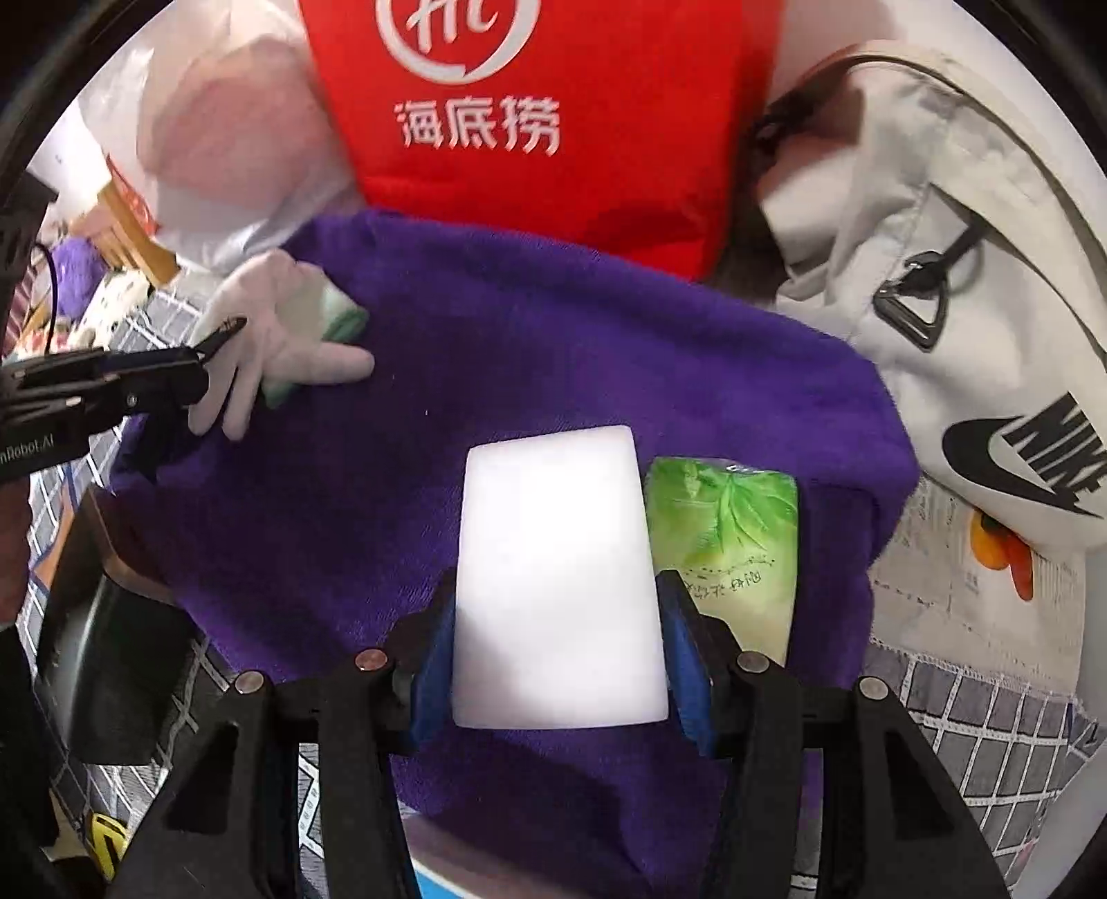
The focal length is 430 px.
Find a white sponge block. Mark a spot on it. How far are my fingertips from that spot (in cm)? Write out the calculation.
Where the fingertips would meet: at (566, 587), depth ≈ 12.9 cm
White sponge block: at (559, 622), depth ≈ 9.4 cm
Forward = object depth - fingertip depth = 9.4 - 12.9 = -3.5 cm
Right of the fingertips ≈ -0.2 cm
Down from the fingertips ≈ -0.2 cm
Straight-line distance = sqrt(forward^2 + right^2 + down^2) = sqrt((-3.5)^2 + (-0.2)^2 + (-0.2)^2) = 3.5 cm
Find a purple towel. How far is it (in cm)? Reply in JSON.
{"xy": [297, 538], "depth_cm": 15.2}
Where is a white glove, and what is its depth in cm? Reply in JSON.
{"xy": [267, 285], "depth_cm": 16.9}
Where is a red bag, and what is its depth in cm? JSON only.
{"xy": [589, 123], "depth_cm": 12.5}
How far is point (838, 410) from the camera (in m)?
0.141
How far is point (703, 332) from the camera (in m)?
0.167
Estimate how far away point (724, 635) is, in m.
0.083
